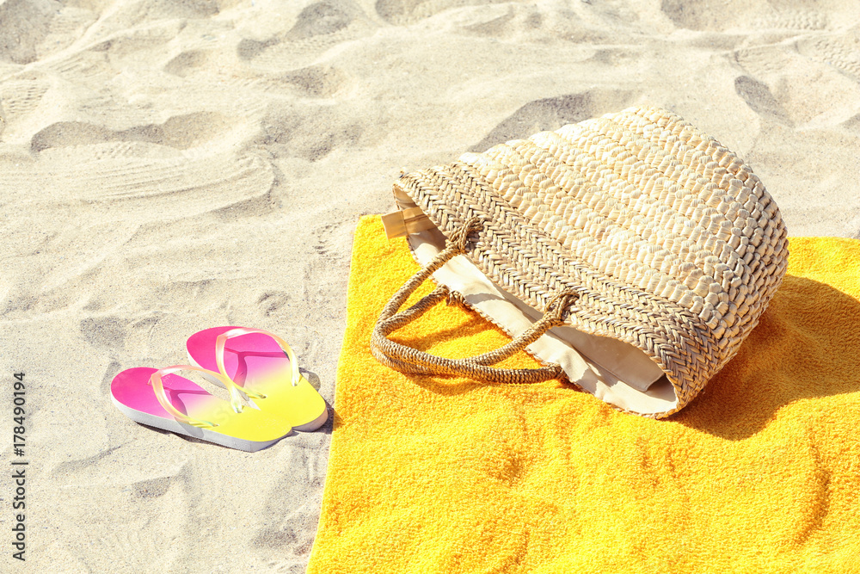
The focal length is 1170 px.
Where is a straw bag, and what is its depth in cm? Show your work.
Location: (594, 258)
Edge pixels: (391, 234), (787, 255)
Span in the image = sqrt((787 - 391)^2 + (255 - 234)^2) = 397 px
Physical span: about 49.1 cm
Distance from the camera = focal length * physical span / span in the image = 1170 * 49.1 / 397 = 144.7 cm
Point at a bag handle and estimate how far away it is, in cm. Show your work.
Location: (467, 364)
Edge pixels: (379, 316), (560, 366)
Span in the image = sqrt((560 - 379)^2 + (366 - 316)^2) = 188 px
Physical span: about 23.5 cm
Distance from the camera = focal length * physical span / span in the image = 1170 * 23.5 / 188 = 146.2 cm
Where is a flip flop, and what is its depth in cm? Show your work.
Location: (193, 408)
Edge pixels: (112, 382), (282, 437)
Span in the image = sqrt((282 - 112)^2 + (437 - 382)^2) = 179 px
Physical span: about 21.8 cm
Distance from the camera = focal length * physical span / span in the image = 1170 * 21.8 / 179 = 142.5 cm
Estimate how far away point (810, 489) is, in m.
1.307
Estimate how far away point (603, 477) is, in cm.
134.4
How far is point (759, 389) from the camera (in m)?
1.427
